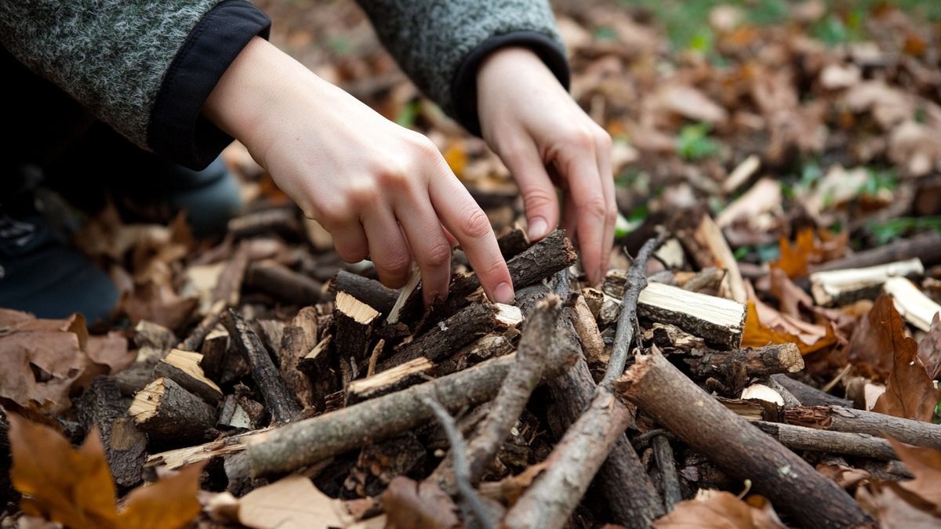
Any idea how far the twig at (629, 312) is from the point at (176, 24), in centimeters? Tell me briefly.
Roughly 26.3 centimetres in a straight line.
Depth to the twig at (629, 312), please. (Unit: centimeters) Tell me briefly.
43.3 centimetres, roughly.
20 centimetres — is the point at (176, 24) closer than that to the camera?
no
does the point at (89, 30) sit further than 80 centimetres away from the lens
no
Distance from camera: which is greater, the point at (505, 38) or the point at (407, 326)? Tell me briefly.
The point at (505, 38).
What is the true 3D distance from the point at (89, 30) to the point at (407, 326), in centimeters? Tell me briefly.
~21.2 centimetres
